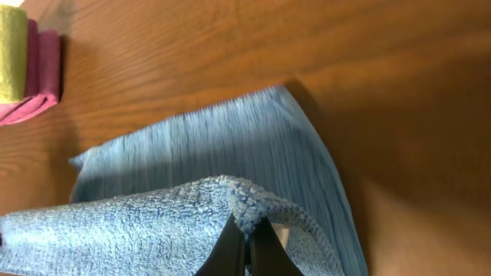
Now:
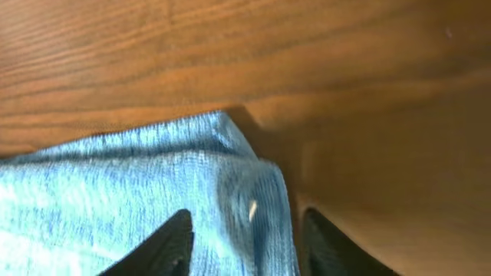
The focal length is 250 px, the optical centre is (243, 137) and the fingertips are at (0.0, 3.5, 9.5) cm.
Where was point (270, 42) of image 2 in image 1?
[325, 19]
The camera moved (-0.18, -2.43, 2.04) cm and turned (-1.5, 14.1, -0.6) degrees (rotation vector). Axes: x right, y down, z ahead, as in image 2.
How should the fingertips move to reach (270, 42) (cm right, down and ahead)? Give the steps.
Match in image 1: (325, 19)
Lens distortion: small
Corrected for the turn = (325, 19) rotated by (1.5, -14.1, 0.6) degrees = (263, 17)
Shift in y = 17 − 42 = -25 px
Pixels from centre = 17 − 137 = -120 px
Depth = (focal length × move down − pixels from centre × move ahead) ÷ shift = (250 × (-2.43) − (-120) × 2.04) ÷ (-25) = (-607.5 − (-244.8)) ÷ (-25) = -362.7 ÷ (-25) = 14.5 cm
Right of the camera = (x − centre x) × depth ÷ focal length = (270 − 243) × 14.5 ÷ 250 = 1.6 cm
Down from the camera = (y − centre y) × depth ÷ focal length = (42 − 137) × 14.5 ÷ 250 = -5.5 cm
From the fingertips = (right, down, depth) − fingertips = (1.6, -5.5, 14.5) − (0.0, 3.5, 9.5) = (1.6, -9.0, 5.0) cm
If I closed now, would that point be between the fingertips? no
